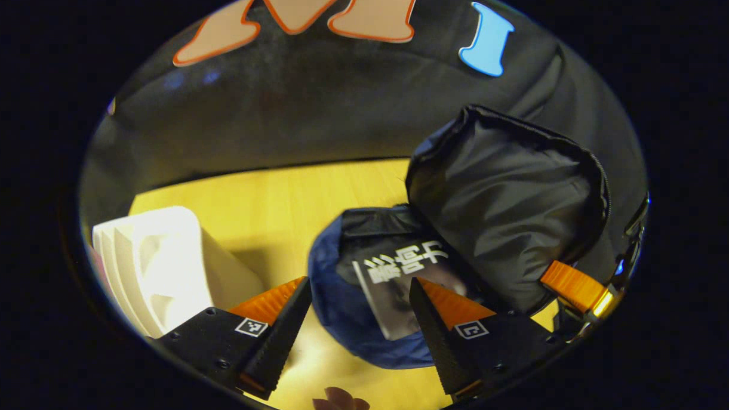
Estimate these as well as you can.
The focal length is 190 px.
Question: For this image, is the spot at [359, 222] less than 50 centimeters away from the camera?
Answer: Yes.

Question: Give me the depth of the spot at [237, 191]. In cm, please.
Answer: Approx. 35.1 centimeters.

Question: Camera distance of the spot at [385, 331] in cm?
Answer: Approx. 19.5 centimeters.

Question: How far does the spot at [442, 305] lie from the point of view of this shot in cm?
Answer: Approx. 9.3 centimeters.

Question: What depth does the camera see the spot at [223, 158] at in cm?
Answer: Approx. 31.0 centimeters.

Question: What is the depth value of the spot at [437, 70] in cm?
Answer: Approx. 25.3 centimeters.

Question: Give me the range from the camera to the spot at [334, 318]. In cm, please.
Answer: Approx. 20.4 centimeters.

